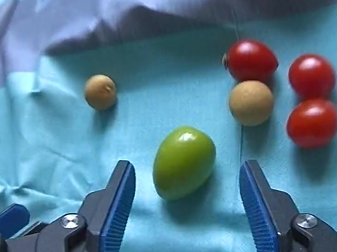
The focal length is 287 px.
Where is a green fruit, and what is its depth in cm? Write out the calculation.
Pixel: (184, 163)
Edges: (159, 147), (205, 183)
Apparent size = √((205 - 159)² + (183 - 147)²) = 58 px
True size ≈ 3.3 cm
Depth = focal length × true size / apparent size = 287 × 3.3 / 58 = 16.3 cm
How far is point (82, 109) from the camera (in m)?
0.233
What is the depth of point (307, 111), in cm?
13.7
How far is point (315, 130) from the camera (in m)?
0.134
